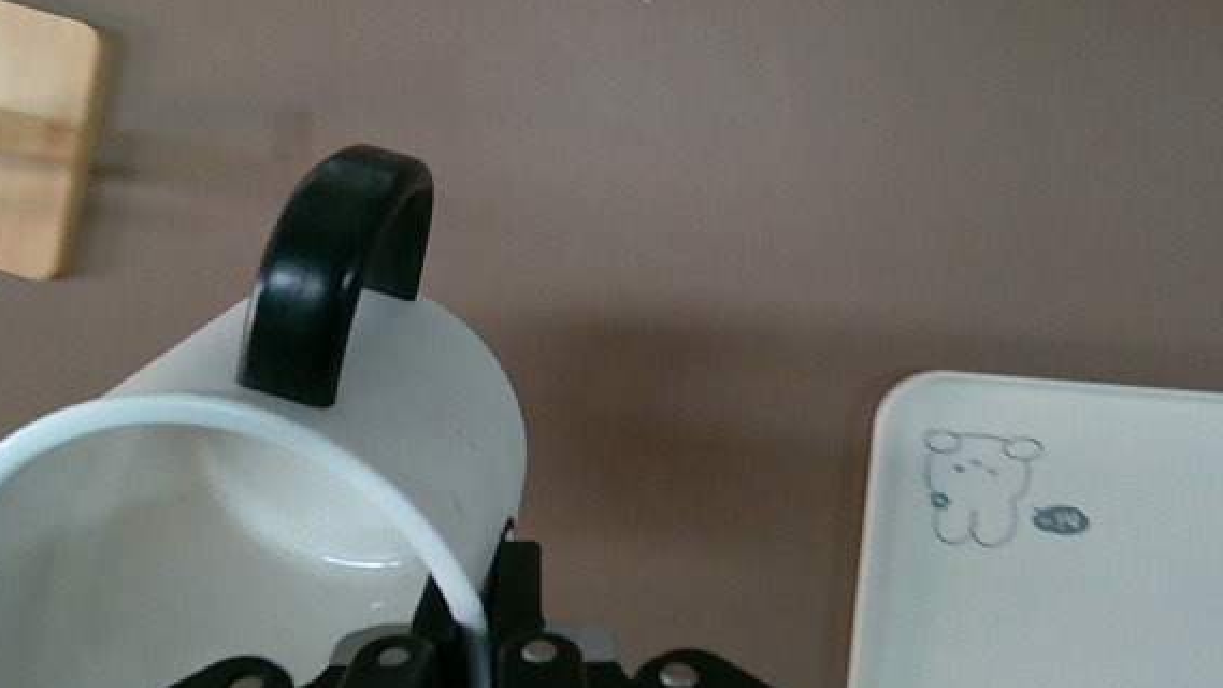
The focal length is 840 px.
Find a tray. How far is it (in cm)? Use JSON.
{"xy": [1039, 637], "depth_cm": 45.1}
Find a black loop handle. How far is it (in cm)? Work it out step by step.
Pixel: (351, 233)
Endpoints: (301, 403), (378, 148)
Size in pixels = √((378 - 301)² + (403 - 148)²) = 266 px
Real size ≈ 4.5 cm
Depth = focal length × real size / size in pixels = 840 × 4.5 / 266 = 14.2 cm
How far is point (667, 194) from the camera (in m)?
0.46
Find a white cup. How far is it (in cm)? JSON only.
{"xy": [179, 523], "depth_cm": 19.1}
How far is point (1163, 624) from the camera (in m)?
0.44
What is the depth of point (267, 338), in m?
0.13
